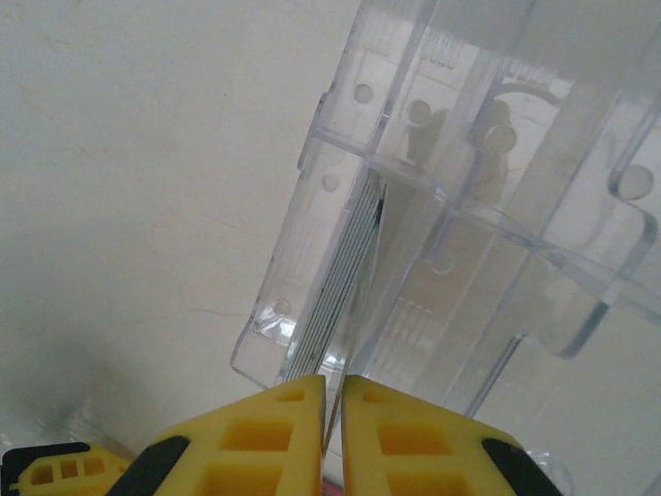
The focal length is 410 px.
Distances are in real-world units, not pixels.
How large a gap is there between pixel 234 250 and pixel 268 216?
2.4cm

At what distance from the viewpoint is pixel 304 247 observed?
17.7 centimetres

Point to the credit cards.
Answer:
[346, 279]

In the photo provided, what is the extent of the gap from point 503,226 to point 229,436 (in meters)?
0.125

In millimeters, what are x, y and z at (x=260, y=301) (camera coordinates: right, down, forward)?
(-32, 25, 189)

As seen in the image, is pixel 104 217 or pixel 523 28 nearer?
pixel 523 28

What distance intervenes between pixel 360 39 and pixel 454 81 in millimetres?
38

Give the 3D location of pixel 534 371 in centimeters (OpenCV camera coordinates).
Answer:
(8.4, 5.0, 16.3)

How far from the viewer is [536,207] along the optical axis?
149mm

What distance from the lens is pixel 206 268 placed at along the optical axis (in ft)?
0.633

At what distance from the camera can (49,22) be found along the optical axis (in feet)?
0.607

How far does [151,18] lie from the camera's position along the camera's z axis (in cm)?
17.1

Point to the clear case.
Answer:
(496, 207)

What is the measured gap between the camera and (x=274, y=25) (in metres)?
0.158

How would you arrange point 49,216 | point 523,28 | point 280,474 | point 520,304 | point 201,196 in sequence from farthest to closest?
1. point 49,216
2. point 201,196
3. point 520,304
4. point 523,28
5. point 280,474

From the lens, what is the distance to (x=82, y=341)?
227 millimetres

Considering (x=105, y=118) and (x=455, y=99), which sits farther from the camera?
(x=105, y=118)

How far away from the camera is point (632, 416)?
0.157 m

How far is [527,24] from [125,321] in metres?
0.224
